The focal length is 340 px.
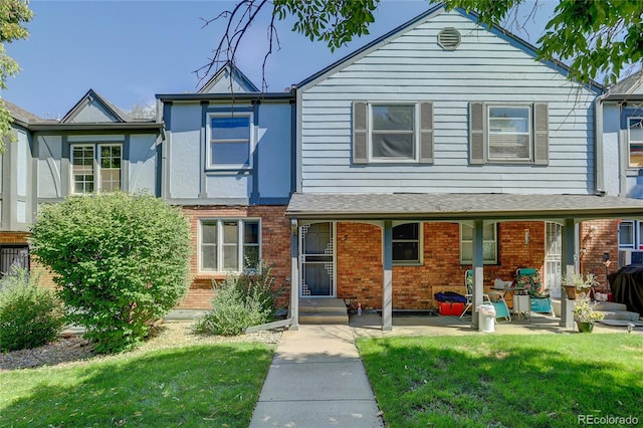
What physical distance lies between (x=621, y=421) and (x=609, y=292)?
7.64 m

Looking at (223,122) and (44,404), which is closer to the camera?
(44,404)

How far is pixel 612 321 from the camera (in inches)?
324

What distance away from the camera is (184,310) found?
9352mm

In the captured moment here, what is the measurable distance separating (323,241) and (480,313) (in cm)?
448

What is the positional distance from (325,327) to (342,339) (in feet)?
3.26

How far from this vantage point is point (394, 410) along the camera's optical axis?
13.3ft

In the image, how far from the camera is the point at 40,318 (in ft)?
25.3

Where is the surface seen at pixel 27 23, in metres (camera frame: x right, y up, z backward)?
(-7.69, 4.98, -8.79)

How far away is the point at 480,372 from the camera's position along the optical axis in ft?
16.2

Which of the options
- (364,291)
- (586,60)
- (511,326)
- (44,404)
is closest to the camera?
(586,60)

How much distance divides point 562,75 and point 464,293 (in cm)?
676

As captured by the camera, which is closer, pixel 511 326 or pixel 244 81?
pixel 511 326

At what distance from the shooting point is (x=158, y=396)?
4512mm

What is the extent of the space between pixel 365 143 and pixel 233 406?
7023 millimetres

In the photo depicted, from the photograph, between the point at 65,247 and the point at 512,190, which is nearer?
the point at 65,247

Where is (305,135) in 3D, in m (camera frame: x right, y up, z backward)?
(-0.43, 2.19, -9.33)

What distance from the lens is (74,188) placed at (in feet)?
32.8

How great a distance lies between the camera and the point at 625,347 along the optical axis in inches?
235

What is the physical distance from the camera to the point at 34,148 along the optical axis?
32.6 feet

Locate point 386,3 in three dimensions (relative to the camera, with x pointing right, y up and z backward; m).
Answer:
(1.09, 3.55, -5.66)

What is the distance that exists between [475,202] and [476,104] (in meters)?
2.86

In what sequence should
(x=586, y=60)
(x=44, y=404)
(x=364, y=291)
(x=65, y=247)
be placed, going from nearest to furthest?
1. (x=586, y=60)
2. (x=44, y=404)
3. (x=65, y=247)
4. (x=364, y=291)
